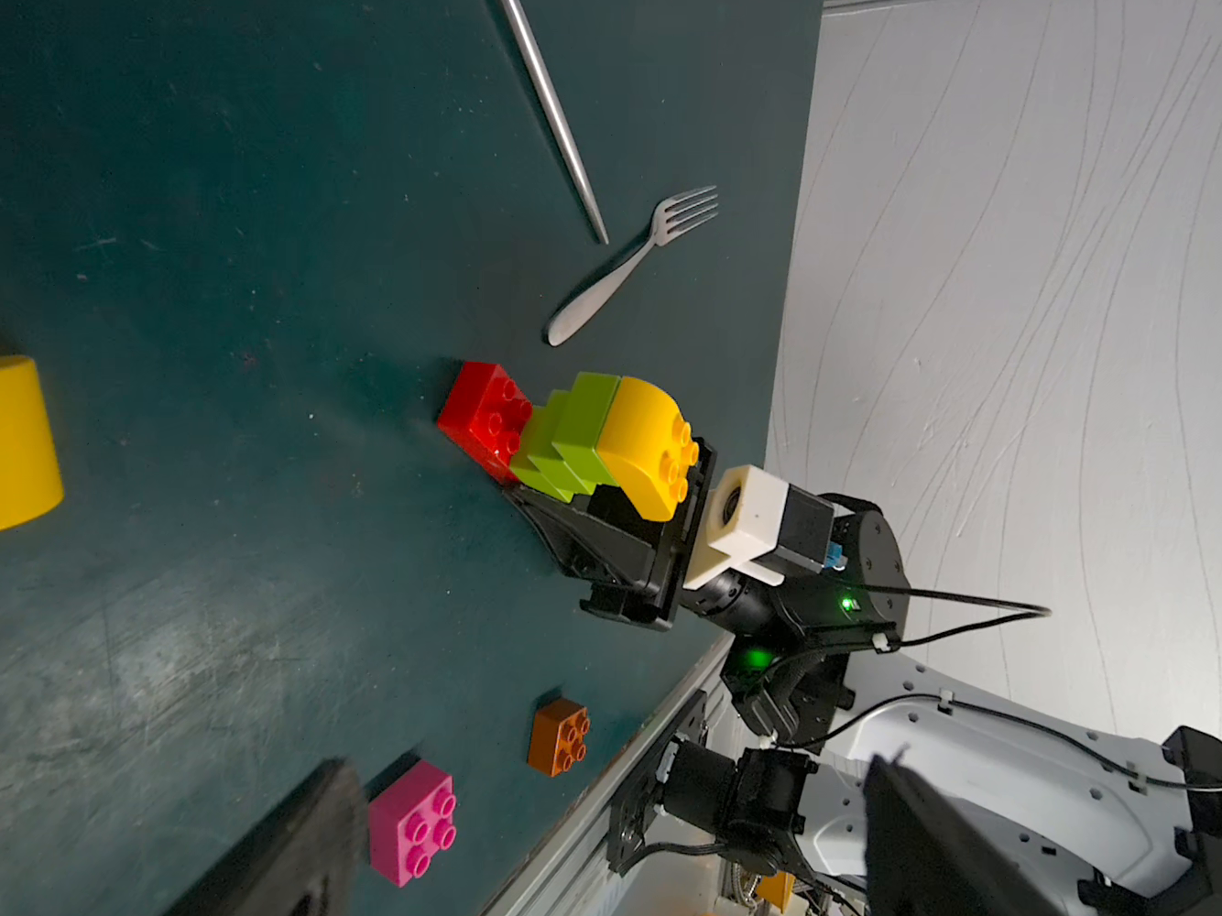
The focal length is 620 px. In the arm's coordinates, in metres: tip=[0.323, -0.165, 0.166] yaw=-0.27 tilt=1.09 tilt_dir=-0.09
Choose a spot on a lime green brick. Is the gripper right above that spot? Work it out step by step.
Lime green brick: pixel (594, 389)
Spot straight below the gripper: (106, 562)
Error right in the image ≈ 0.139 m
Error up in the image ≈ 0.024 m
Image right, in the arm's axes = (cos(yaw), sin(yaw)) = (cos(-0.27), sin(-0.27)) = (0.964, -0.267)
Image up, in the arm's axes = (-sin(yaw), cos(yaw)) = (0.267, 0.964)
Move = error right × image right + error up × image up = 0.139 × (0.964, -0.267) + 0.024 × (0.267, 0.964) = (0.140, -0.014) m
New position = tip + move = (0.323, -0.165) + (0.140, -0.014) = (0.463, -0.179) m
Length of the move = √(0.140² + (-0.014)²) = 0.141 m
Lined up (within 0.02 m)? 0.141 ≥ 0.02, so no
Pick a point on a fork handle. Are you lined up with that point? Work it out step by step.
Fork handle: pixel (588, 301)
Spot straight below the gripper: (106, 562)
Error right in the image ≈ 0.241 m
Error up in the image ≈ 0.044 m
Image right, in the arm's axes = (cos(yaw), sin(yaw)) = (cos(-0.27), sin(-0.27)) = (0.964, -0.267)
Image up, in the arm's axes = (-sin(yaw), cos(yaw)) = (0.267, 0.964)
Move = error right × image right + error up × image up = 0.241 × (0.964, -0.267) + 0.044 × (0.267, 0.964) = (0.244, -0.022) m
New position = tip + move = (0.323, -0.165) + (0.244, -0.022) = (0.567, -0.187) m
Length of the move = √(0.244² + (-0.022)²) = 0.245 m
Lined up (within 0.02 m)? 0.245 ≥ 0.02, so no
